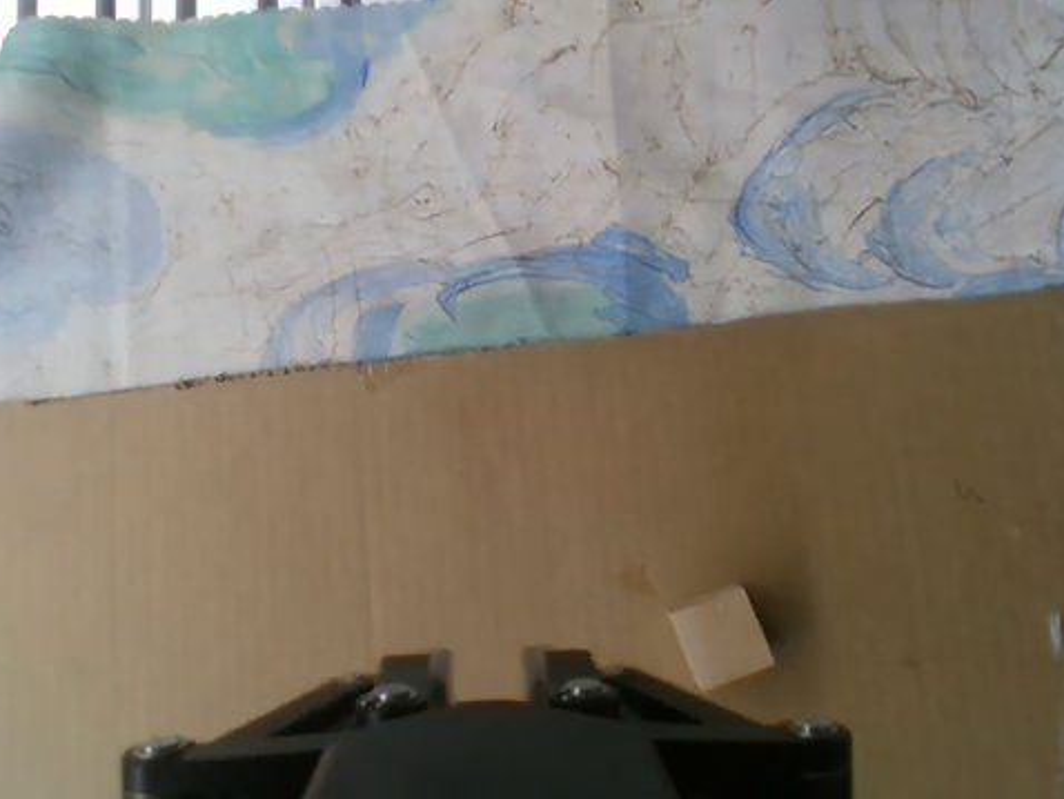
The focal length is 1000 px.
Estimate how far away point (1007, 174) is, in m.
0.431
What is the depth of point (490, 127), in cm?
45.6
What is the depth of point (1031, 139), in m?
0.432
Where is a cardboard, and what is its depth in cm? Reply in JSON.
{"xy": [159, 553], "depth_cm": 43.8}
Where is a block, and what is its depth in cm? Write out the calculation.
Pixel: (717, 628)
Opposite edges: (705, 598), (738, 678)
Span in pixels = sqrt((738 - 705)^2 + (678 - 598)^2) = 87 px
Real span: about 3.2 cm
Depth = focal length * real span / span in pixels = 1000 * 3.2 / 87 = 36.8 cm
